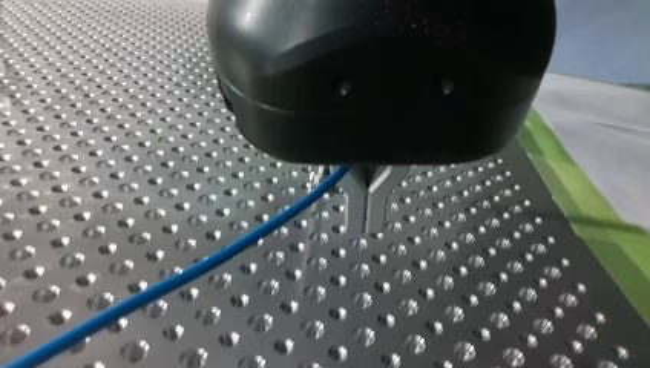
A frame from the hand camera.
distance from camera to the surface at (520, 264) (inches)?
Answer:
9.4 inches, roughly.
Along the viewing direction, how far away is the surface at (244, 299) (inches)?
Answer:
Roughly 7.4 inches.
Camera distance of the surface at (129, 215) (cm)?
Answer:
It's 22.2 centimeters away.
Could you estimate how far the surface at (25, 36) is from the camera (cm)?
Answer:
I'd estimate 41.9 centimeters.
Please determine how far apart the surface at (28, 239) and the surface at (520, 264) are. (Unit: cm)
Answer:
22.9 centimeters
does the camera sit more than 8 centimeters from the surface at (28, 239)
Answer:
Yep
